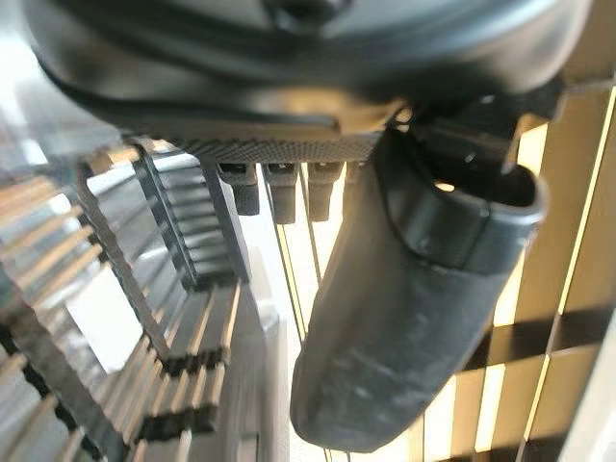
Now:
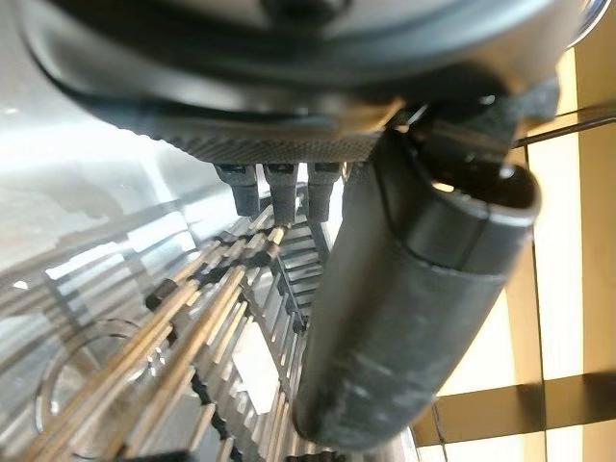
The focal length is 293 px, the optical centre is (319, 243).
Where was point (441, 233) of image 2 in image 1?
on the gripper
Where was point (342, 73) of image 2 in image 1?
on the gripper
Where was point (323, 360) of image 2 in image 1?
on the gripper
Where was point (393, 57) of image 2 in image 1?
on the gripper
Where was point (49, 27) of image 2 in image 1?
on the gripper
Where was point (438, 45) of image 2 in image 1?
on the gripper
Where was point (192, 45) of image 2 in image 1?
on the gripper
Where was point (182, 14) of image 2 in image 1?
on the gripper
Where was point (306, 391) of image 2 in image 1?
on the gripper
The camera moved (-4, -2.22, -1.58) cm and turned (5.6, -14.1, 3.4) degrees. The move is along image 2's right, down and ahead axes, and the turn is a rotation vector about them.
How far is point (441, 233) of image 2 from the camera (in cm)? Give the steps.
In image 1: it moves with the camera, so can't triangulate
Depth: about 4.4 cm
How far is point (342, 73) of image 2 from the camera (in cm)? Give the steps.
In image 1: it moves with the camera, so can't triangulate
Depth: about 4.6 cm
